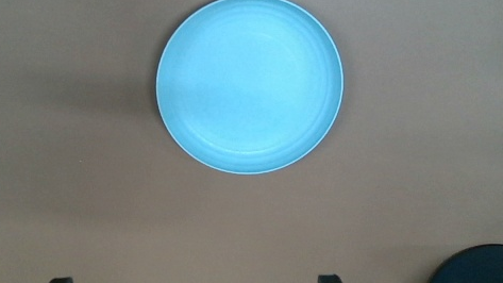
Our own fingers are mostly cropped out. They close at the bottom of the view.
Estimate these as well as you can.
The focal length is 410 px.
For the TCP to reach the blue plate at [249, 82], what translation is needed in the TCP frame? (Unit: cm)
Right: 4cm; up: 8cm; forward: 30cm.
